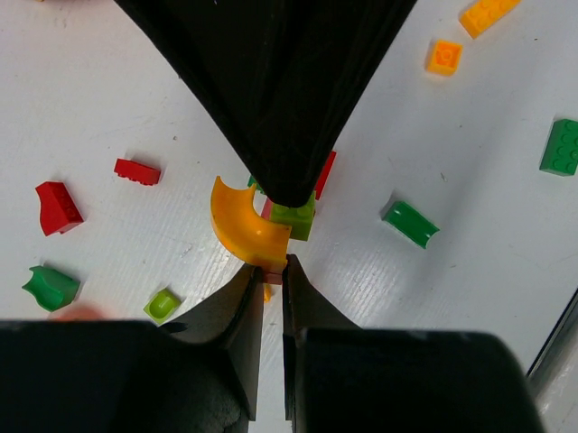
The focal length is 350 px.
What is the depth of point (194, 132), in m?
0.238
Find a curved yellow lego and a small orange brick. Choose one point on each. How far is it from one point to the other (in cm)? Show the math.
Curved yellow lego: at (256, 239), depth ≈ 12.7 cm
Small orange brick: at (444, 54), depth ≈ 21.6 cm
Gap across the image ≈ 15.4 cm
Depth gap = 21.6 - 12.7 = 8.9 cm
Distance = √(gap across the image² + depth gap²) = √(15.4² + 8.9²) = 17.8 cm
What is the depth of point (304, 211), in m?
0.131
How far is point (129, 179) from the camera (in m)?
0.229
